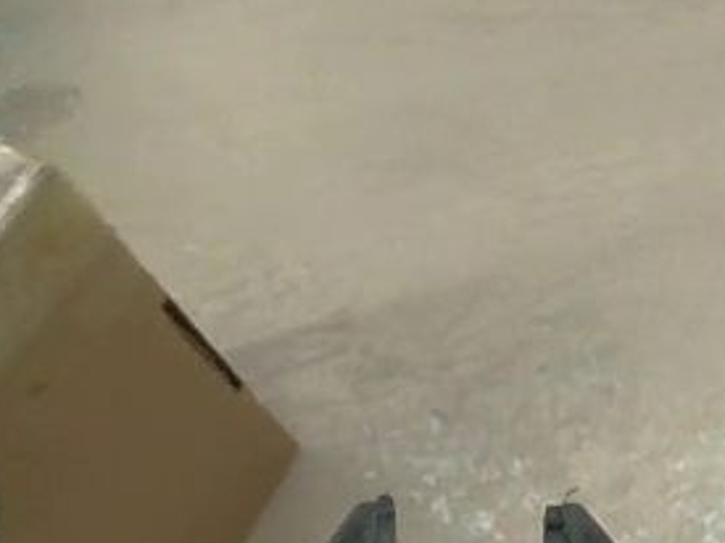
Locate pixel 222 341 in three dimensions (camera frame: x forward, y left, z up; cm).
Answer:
(42.8, 5.0, -2.6)

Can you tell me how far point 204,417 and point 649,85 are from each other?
0.22m

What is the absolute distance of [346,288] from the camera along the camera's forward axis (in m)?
0.43

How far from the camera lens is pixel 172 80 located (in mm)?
493

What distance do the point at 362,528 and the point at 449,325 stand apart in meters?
0.28

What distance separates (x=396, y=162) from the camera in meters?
0.45

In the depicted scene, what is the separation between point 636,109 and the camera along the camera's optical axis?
1.415 ft

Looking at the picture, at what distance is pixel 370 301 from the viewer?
0.42 metres

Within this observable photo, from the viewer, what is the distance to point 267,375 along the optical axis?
0.42 meters

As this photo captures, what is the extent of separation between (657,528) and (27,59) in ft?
1.11

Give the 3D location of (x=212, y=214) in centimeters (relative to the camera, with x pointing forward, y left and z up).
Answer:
(45.6, 5.7, 2.2)

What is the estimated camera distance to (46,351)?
10.48 inches

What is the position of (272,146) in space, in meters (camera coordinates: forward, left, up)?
(0.464, 0.034, 0.050)

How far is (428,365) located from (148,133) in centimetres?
16.3

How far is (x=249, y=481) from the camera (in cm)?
37.7

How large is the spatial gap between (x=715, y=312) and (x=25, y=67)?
0.32m

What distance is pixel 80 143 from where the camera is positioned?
489 mm
